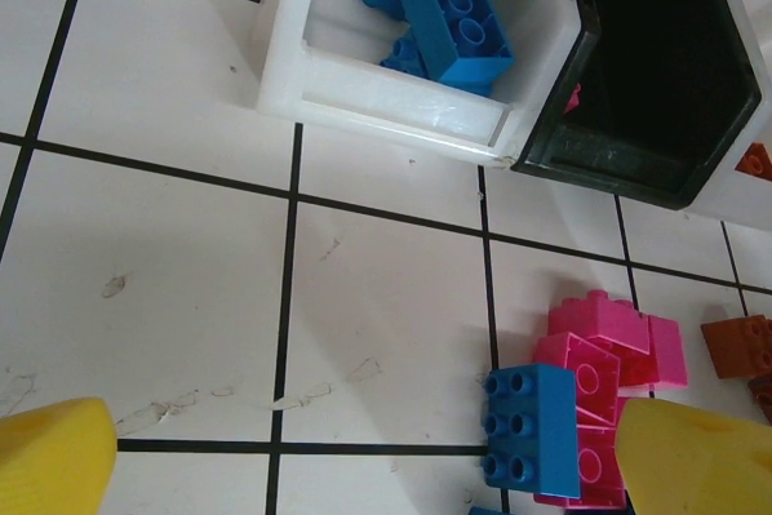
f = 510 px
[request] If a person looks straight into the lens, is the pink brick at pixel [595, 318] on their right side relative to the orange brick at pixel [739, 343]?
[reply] yes
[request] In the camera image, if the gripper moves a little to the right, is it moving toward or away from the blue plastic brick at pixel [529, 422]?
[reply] toward
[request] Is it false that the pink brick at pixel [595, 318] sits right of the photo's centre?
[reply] no
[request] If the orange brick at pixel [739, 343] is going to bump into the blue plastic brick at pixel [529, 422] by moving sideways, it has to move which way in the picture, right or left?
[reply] left
